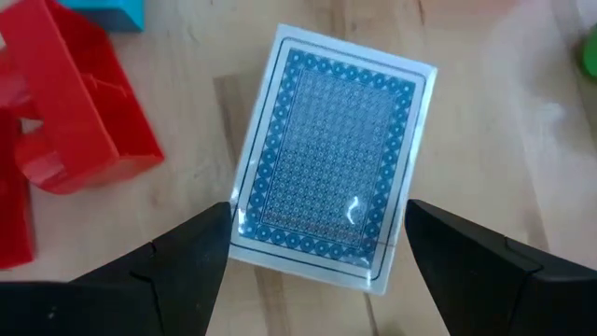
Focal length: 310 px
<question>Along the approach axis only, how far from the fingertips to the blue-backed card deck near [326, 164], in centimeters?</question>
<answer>1.2 cm</answer>
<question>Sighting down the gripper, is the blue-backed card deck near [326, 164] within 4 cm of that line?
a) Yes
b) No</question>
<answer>a) Yes</answer>
